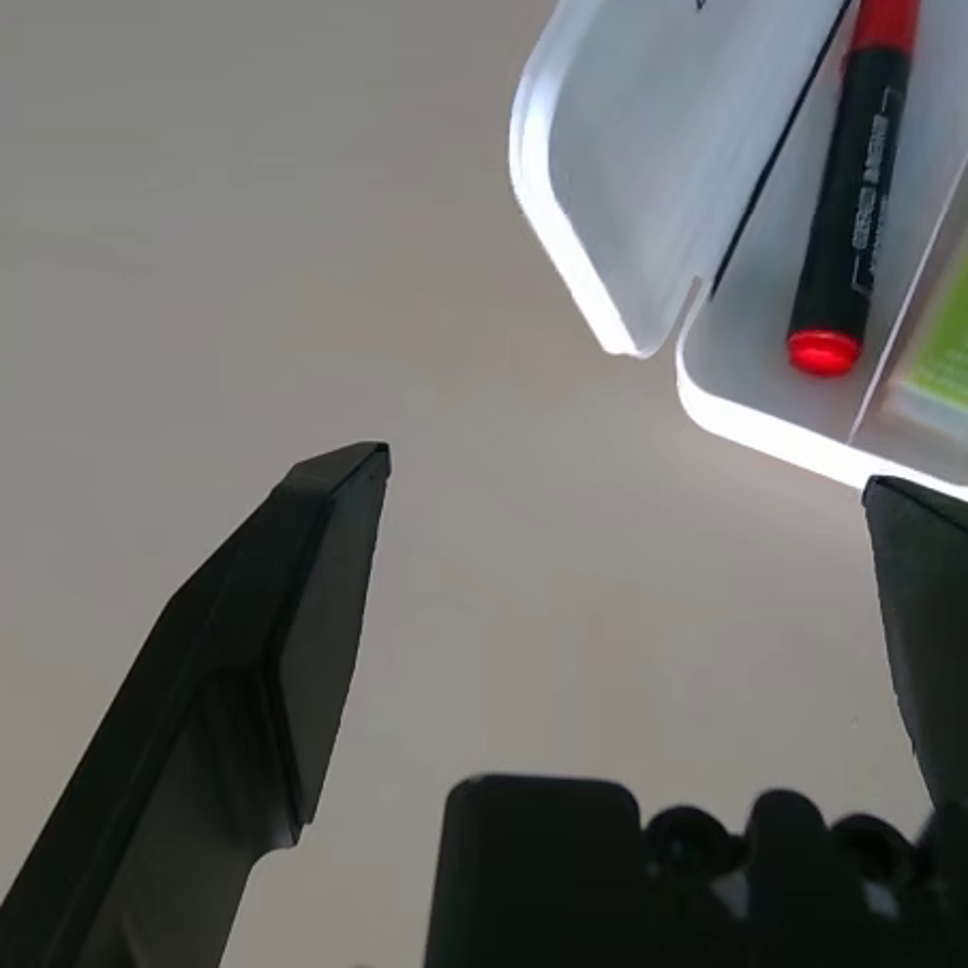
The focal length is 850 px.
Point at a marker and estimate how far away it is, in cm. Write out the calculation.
Position in the image: (825, 335)
Endpoints: (827, 165), (892, 178)
Size in pixels = sqrt((892 - 827)**2 + (178 - 165)**2) = 66 px
Actual size ~ 1.6 cm
Depth = focal length * actual size / size in pixels = 850 * 1.6 / 66 = 20.6 cm
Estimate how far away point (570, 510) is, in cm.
21.8
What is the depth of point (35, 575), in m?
0.25
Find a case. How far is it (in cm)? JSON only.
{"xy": [679, 88], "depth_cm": 18.3}
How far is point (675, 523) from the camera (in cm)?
21.1
